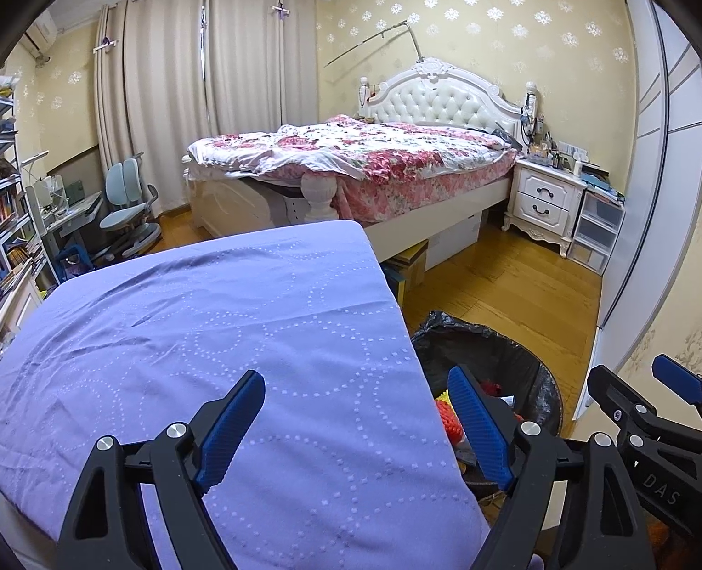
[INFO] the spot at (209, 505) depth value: 0.13 m
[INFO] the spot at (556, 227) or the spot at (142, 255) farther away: the spot at (142, 255)
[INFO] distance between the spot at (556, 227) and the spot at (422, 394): 1.92 m
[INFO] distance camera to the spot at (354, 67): 2.58 m
